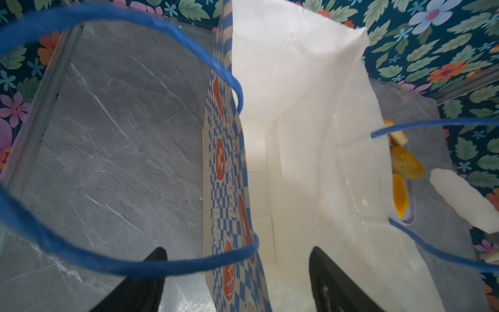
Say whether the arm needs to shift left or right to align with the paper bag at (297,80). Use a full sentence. Relative to the end effector, the paper bag at (297,80) falls on the right.
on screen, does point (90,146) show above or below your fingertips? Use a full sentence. In the shot, point (90,146) is above the fingertips.
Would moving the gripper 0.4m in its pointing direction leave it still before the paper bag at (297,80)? No.
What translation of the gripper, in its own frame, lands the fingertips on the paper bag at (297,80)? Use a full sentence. In the gripper frame, the offset from the fingertips to the paper bag at (297,80) is 0.085m right, 0.067m up and 0.207m forward.
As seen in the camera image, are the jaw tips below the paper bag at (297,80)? Yes.
